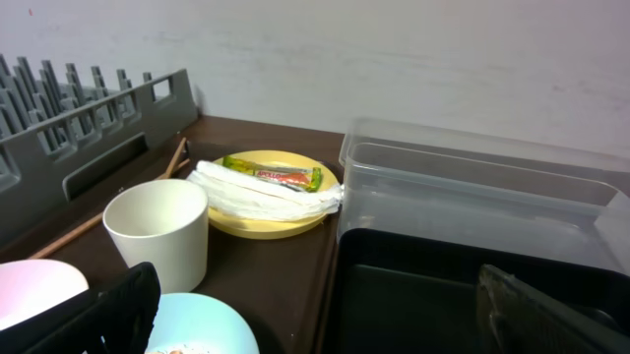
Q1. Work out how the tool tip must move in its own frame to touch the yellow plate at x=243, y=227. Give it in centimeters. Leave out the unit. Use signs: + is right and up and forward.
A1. [-7.9, -13.2, 23.1]

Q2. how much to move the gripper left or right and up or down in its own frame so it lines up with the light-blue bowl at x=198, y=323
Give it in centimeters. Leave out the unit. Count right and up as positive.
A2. [-8.3, -12.2]

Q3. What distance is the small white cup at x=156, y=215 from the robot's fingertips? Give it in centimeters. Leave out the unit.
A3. 23.8

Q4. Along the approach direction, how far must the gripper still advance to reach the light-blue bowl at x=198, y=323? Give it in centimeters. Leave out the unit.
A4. 9.3

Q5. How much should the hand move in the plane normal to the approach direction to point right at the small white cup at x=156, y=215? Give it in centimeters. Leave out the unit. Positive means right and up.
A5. [-14.2, -8.1]

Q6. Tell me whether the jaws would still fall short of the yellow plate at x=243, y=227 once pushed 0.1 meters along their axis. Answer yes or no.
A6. yes

